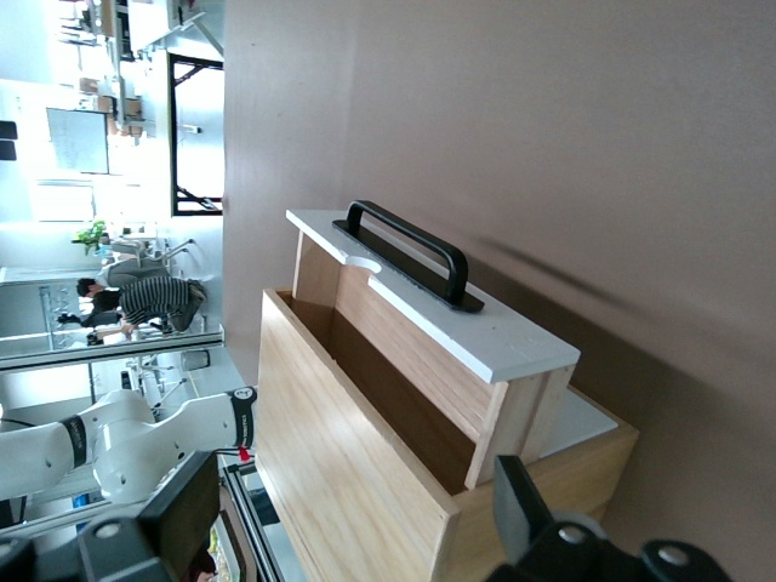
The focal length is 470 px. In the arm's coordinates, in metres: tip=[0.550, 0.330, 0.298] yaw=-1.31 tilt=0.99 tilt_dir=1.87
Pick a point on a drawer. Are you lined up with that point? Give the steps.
Drawer: at (383, 455)
Spot straight below the gripper: (728, 338)
Gap right in the image ≈ -0.130 m
Gap up in the image ≈ -0.081 m
Image right, in the arm's axes = (cos(yaw), sin(yaw)) = (cos(-1.31), sin(-1.31)) = (0.258, -0.966)
Image up, in the arm's axes = (-sin(yaw), cos(yaw)) = (0.966, 0.258)
Move = gap right × image right + gap up × image up = -0.130 × (0.258, -0.966) + (-0.081) × (0.966, 0.258) = (-0.112, 0.105) m
Target = tip + move = (0.550, 0.330) + (-0.112, 0.105) = (0.438, 0.435) m
Length of the move = √((-0.112)² + 0.105²) = 0.154 m
Lined up (within 0.02 m)? 0.154 ≥ 0.02, so no
